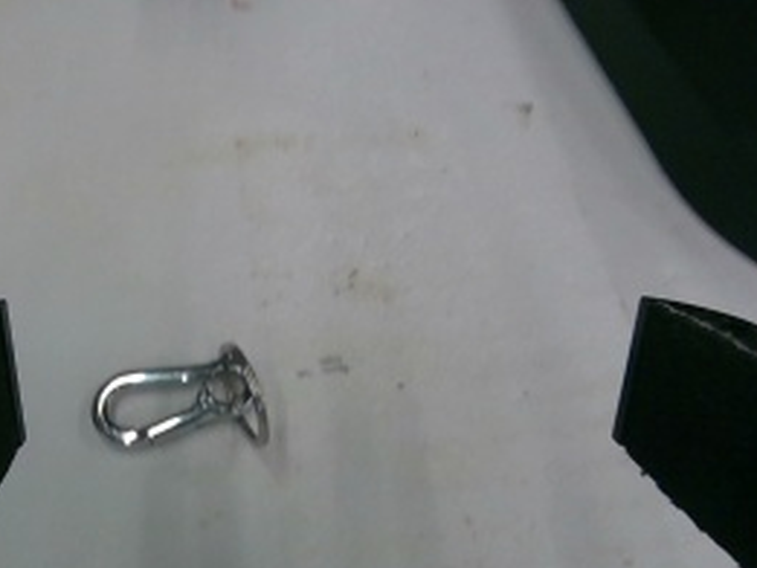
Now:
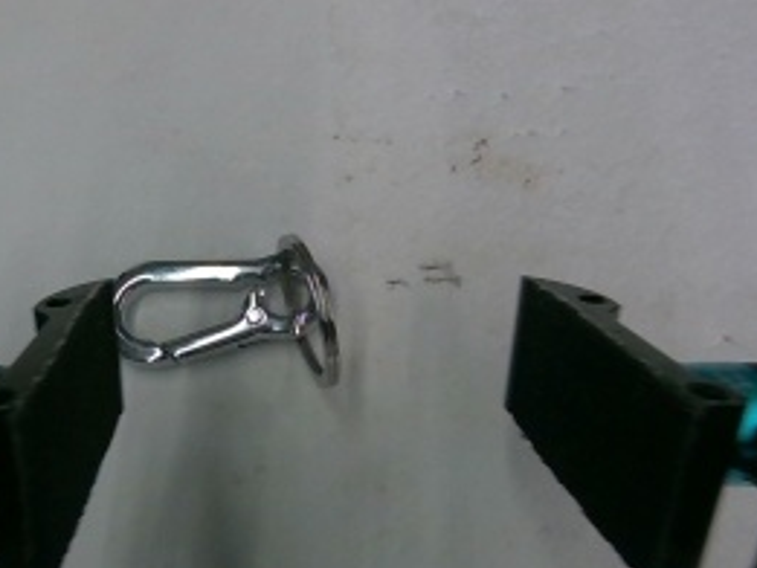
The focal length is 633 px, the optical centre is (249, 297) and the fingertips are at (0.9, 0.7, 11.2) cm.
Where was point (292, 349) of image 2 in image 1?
[234, 425]
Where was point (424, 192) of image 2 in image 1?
[318, 309]
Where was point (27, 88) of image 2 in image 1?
[23, 249]
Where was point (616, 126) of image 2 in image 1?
[441, 257]
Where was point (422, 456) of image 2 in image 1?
[333, 493]
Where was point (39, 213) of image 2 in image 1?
[39, 341]
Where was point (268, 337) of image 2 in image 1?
[216, 418]
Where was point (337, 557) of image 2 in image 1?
out of view
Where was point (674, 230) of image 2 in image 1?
[485, 324]
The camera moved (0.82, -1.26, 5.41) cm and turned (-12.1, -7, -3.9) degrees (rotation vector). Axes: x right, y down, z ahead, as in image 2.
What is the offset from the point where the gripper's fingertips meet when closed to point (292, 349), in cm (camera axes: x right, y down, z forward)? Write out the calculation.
Same point in image 1: (234, 425)
Lens distortion: small
Without the rotation = (234, 425) rotated by (12.1, 7, 3.9) degrees = (307, 291)
Disparity in y = 291 - 349 = -58 px
Pixels from centre = 291 - 297 = -6 px
Depth = (focal length * move down - pixels from centre * move ahead) / disparity = (633 * (-1.26) - (-6) * 5.41) / (-58) = (-797.58 - (-32.46)) / (-58) = -765.12 / (-58) = 13.2 cm
Right of the camera = (x - centre x) * depth / focal length = (292 - 249) * 13.2 / 633 = 0.9 cm
Down from the camera = (y - centre y) * depth / focal length = (349 - 297) * 13.2 / 633 = 1.1 cm
From the fingertips = (right, down, depth) - fingertips = (0.9, 1.1, 13.2) - (0.9, 0.7, 11.2) = (0.0, 0.4, 2.0) cm
Would the fingertips close on that exact spot? no
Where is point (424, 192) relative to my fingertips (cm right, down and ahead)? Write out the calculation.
Same point in image 1: (318, 309)
Lens distortion: small, but the shift is too small to rely on once the turn is undone
Depth: about 14.5 cm
Right of the camera = (x - centre x) * depth / focal length = (424 - 249) * 14.5 / 633 = 4.0 cm
Down from the camera = (y - centre y) * depth / focal length = (192 - 297) * 14.5 / 633 = -2.4 cm
From the fingertips = (right, down, depth) - fingertips = (4.0, -2.4, 14.5) - (0.9, 0.7, 11.2) = (3.1, -3.1, 3.3) cm
Would the fingertips close on that exact spot? no
